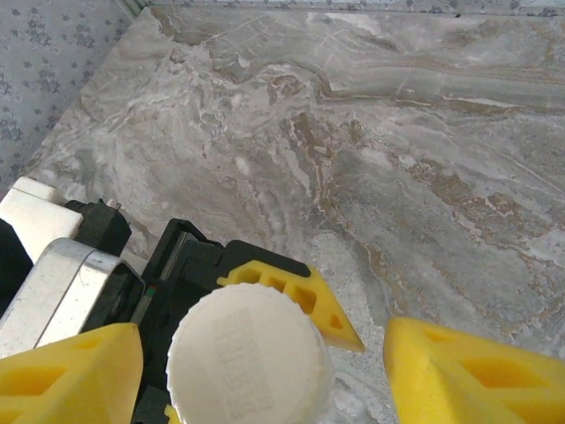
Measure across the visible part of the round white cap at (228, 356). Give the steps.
Real size ≈ 3.7 cm
Endpoints: (167, 356), (329, 356)
Size in the image = 329 − 167 = 162 px
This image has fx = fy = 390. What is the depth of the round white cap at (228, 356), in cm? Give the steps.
Distance from the camera = focal length × real size / size in the image = 390 × 3.7 / 162 = 8.9 cm
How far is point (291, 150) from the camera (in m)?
0.451
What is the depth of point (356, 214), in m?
0.380
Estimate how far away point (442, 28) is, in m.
0.440
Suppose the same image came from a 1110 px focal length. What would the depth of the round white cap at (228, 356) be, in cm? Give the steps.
Distance from the camera = focal length × real size / size in the image = 1110 × 3.7 / 162 = 25.4 cm
